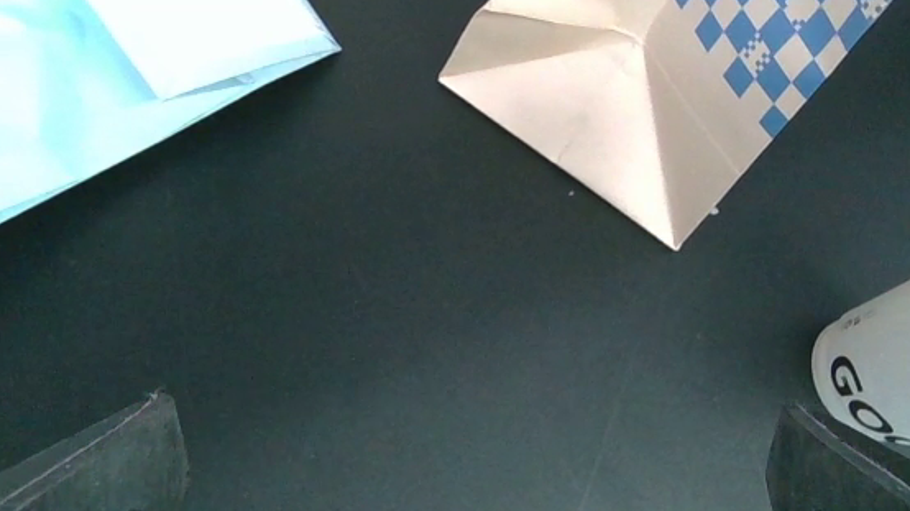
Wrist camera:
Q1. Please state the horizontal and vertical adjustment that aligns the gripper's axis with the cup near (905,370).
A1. 17.0cm right / 9.4cm down

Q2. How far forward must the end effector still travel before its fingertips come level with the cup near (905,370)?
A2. 13.5cm

